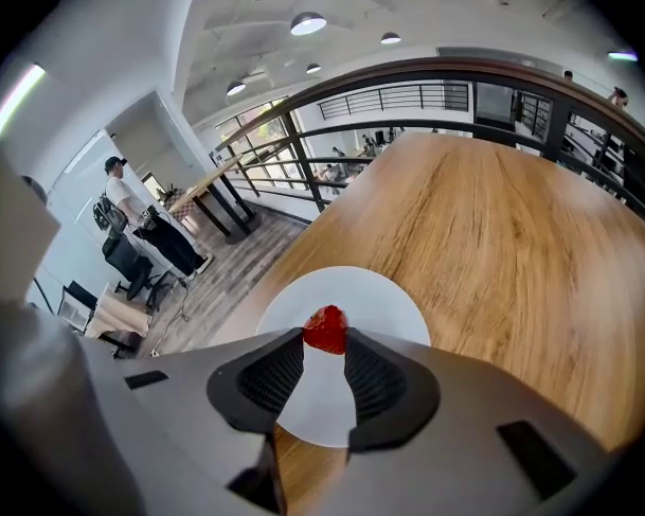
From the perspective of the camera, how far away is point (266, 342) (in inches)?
2.88

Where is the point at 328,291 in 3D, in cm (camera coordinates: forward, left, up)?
(14.6, -0.6, -3.1)

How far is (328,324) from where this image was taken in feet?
0.328

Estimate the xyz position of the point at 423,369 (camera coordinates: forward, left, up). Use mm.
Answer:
(60, -48, -54)

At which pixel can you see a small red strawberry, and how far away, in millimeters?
(326, 330), 99 millimeters

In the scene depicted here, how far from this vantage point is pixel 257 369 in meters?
0.062

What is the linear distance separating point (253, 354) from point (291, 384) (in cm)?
3.9

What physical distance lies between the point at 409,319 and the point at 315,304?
0.269 ft

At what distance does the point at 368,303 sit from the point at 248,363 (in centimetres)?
10.2

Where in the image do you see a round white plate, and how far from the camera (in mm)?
(382, 303), 125 mm

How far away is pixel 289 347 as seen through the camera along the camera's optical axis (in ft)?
0.263

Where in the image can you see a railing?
(409, 93)

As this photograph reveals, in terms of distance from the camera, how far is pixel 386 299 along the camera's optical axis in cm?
12.5

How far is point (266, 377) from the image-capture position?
0.214 ft

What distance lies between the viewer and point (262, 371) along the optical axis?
6.3 cm

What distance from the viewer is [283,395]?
0.074 meters

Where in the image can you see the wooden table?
(515, 229)
